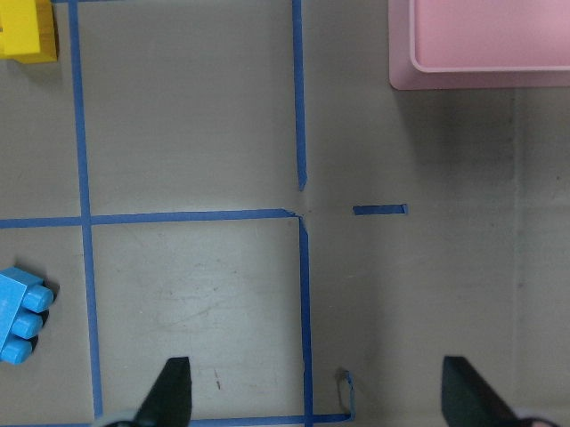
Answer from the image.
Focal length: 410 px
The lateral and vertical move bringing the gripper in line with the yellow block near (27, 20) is 0.275 m left and 0.223 m up.
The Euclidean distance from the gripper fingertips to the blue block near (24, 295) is 0.396 m.
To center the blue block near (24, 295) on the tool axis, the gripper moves 0.290 m left and 0.058 m down.
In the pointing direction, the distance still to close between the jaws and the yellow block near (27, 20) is 0.276 m.
